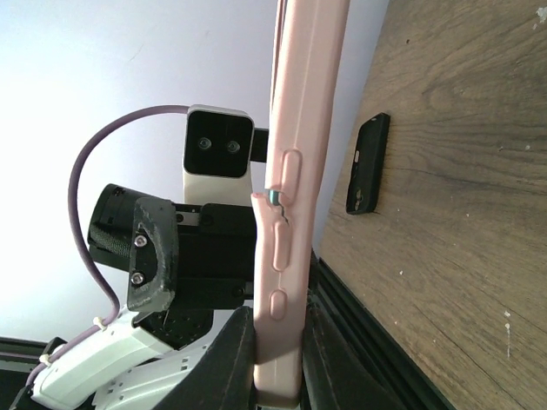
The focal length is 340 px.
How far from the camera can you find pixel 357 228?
51.6cm

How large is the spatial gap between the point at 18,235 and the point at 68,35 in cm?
38.2

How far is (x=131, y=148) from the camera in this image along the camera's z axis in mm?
638

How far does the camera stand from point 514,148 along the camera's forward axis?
0.898ft

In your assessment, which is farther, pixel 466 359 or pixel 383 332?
pixel 383 332

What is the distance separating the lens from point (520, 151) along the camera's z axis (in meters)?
0.268

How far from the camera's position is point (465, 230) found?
30.5 cm

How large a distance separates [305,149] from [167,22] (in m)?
0.654

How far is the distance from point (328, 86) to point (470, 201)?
29.2 centimetres

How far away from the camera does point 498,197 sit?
0.278 metres

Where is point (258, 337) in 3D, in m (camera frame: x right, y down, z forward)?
(-0.003, 0.031, 0.079)

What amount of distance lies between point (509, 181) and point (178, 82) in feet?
1.820

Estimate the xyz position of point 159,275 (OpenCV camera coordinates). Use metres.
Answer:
(-0.052, 0.032, 0.153)

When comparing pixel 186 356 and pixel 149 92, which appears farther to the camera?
pixel 149 92

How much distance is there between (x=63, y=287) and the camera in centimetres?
67.4

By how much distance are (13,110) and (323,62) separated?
2.370 ft

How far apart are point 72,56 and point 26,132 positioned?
0.162 meters

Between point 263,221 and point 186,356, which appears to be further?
point 186,356

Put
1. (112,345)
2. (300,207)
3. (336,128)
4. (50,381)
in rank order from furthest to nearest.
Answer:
1. (336,128)
2. (50,381)
3. (112,345)
4. (300,207)

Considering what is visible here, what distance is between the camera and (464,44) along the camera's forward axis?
364mm

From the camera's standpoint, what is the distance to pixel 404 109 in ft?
1.497

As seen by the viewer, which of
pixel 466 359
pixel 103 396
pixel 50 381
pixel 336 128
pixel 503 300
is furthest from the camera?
pixel 336 128

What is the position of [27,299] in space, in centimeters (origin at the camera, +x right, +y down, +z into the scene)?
(-49.1, 18.8, 66.8)
